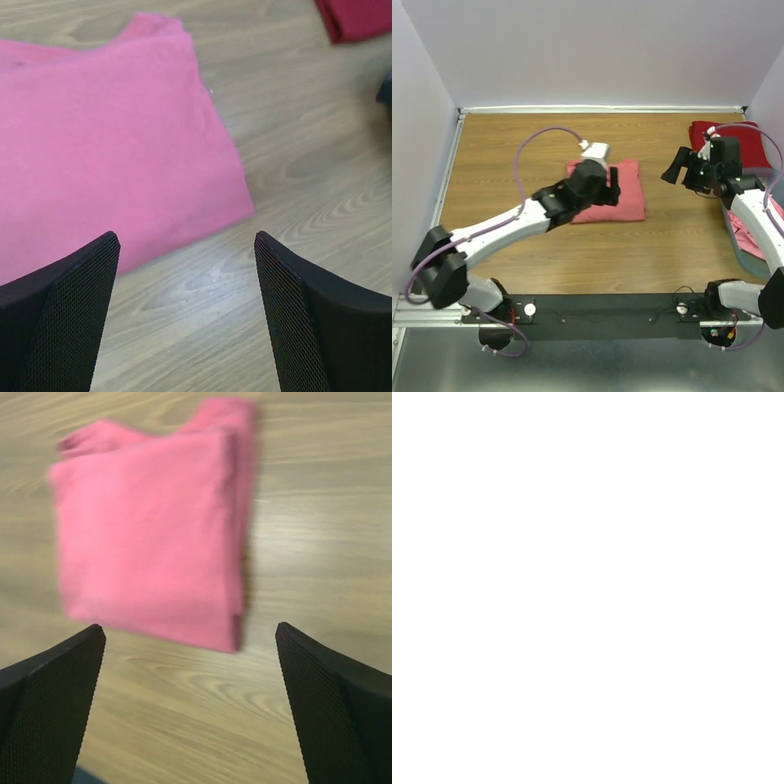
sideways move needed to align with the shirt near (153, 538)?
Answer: left 1.6 inches
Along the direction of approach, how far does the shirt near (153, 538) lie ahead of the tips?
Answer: approx. 6.5 inches
